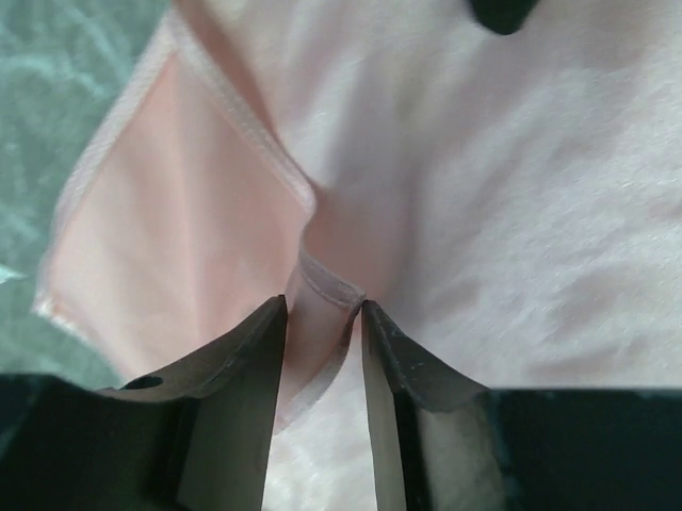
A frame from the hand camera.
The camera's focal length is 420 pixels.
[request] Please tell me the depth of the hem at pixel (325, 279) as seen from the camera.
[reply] approx. 16.1 cm
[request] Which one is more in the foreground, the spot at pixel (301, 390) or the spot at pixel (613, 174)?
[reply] the spot at pixel (613, 174)
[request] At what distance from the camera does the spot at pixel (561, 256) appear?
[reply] approx. 14.5 cm
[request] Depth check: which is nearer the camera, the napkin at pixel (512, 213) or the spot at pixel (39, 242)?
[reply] the napkin at pixel (512, 213)
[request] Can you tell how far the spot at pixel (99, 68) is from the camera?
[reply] approx. 15.4 cm
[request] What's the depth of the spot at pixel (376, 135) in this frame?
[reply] approx. 14.5 cm
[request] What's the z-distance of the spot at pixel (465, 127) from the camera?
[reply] approx. 13.9 cm
